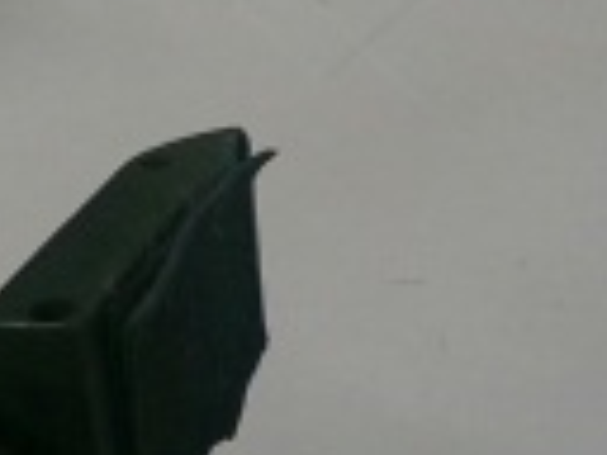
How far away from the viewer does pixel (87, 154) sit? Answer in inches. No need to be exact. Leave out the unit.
10
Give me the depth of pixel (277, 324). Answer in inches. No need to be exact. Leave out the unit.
8
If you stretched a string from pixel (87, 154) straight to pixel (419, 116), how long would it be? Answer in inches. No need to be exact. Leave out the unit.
3
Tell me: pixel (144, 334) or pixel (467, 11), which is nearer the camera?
pixel (144, 334)
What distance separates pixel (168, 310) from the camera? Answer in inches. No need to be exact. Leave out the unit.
3
